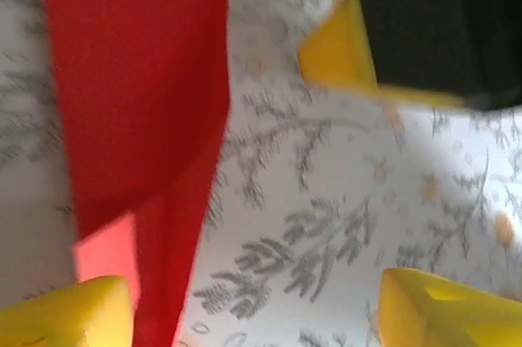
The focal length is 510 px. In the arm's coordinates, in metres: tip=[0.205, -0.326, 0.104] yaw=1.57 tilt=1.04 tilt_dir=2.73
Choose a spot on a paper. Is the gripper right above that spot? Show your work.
Paper: at (139, 126)
Where the gripper would land: (94, 326)
Offset right in the picture ≈ 0.007 m
Offset up in the picture ≈ 0.073 m
Picture right, in the arm's axes = (cos(yaw), sin(yaw)) = (cos(1.57), sin(1.57)) = (0.001, 1.000)
Picture up, in the arm's axes = (-sin(yaw), cos(yaw)) = (-1.000, 0.001)
Move = offset right * picture right + offset up * picture up = 0.007 * (0.001, 1.000) + 0.073 * (-1.000, 0.001) = (-0.073, 0.007) m
New position = tip + move = (0.205, -0.326) + (-0.073, 0.007) = (0.132, -0.319) m
Length of the move = sqrt((-0.073)^2 + 0.007^2) = 0.073 m
Lined up (within 0.02 m)? 0.073 >= 0.02, so no
